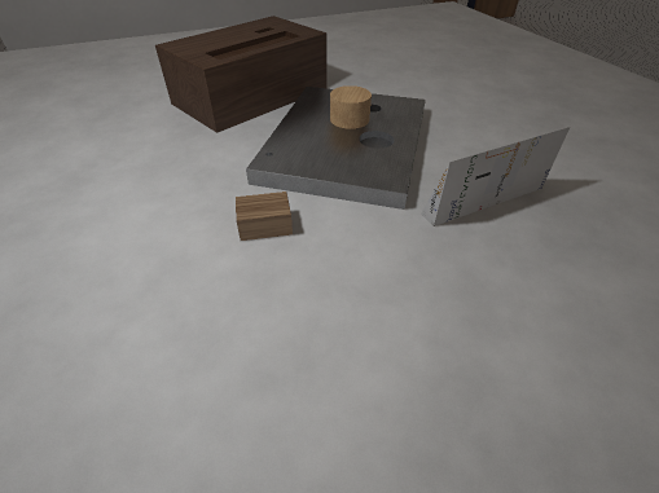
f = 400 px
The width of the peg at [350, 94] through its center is 5 centimeters.
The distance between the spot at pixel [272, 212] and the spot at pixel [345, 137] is 16 centimeters.
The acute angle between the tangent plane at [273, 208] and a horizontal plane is 1°.
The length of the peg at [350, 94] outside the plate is 3 centimeters.
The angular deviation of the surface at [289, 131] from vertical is 90°.
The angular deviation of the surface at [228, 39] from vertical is 89°.
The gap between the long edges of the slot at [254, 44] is 3 centimeters.
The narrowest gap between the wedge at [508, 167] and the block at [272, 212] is 13 centimeters.
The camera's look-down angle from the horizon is 44°.
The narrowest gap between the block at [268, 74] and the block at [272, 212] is 17 centimeters.
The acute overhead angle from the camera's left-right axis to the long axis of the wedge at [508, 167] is 26°.
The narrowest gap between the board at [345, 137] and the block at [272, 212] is 3 centimeters.
